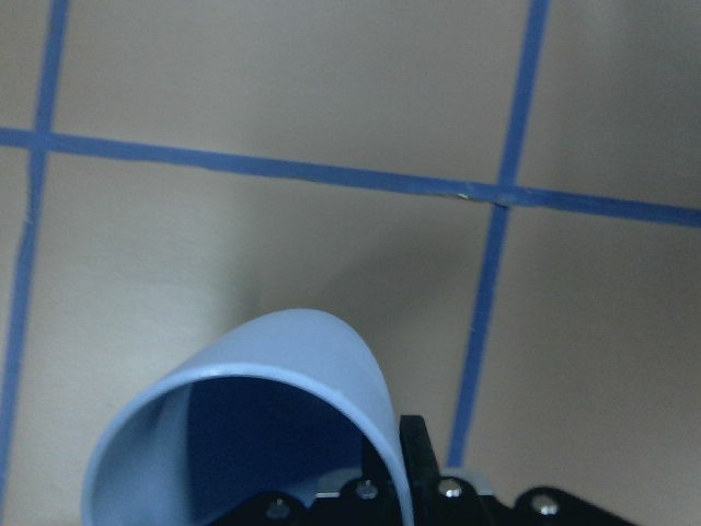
Input: Work out how far the surface at x=602, y=143 is from the camera's viewpoint. No need to be exact. Tell me briefly.
Output: Roughly 0.25m.
Input: Work out how far the surface at x=15, y=267 is from the camera's viewpoint. No need to be exact. Tell me briefly.
Output: Roughly 0.24m.
Input: Work out how far the surface at x=585, y=18 is from the camera's viewpoint. No need to be exact. Tell me briefly.
Output: Roughly 0.24m.
